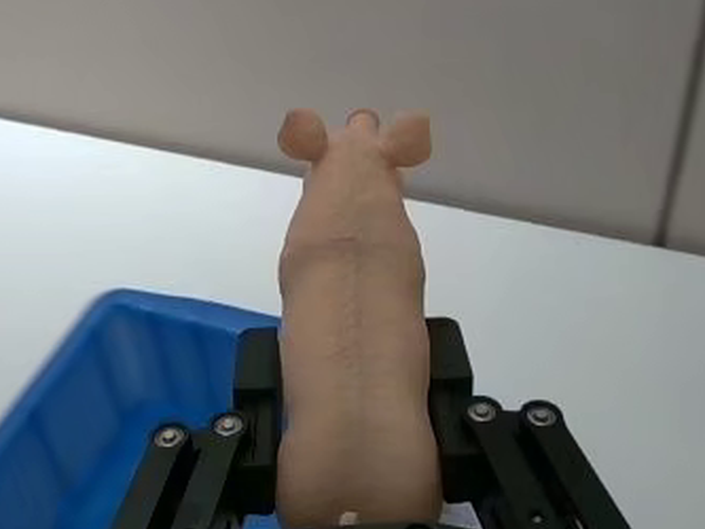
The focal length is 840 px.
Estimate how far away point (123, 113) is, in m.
0.620
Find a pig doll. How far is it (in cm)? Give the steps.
Location: (350, 293)
Edges: (282, 319), (424, 319)
Size in the image = 424 - 282 = 142 px
Physical size ≈ 2.7 cm
Distance = focal length · physical size / size in the image = 840 · 2.7 / 142 = 16.0 cm
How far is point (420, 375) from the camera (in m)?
0.151
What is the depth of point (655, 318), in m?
0.447
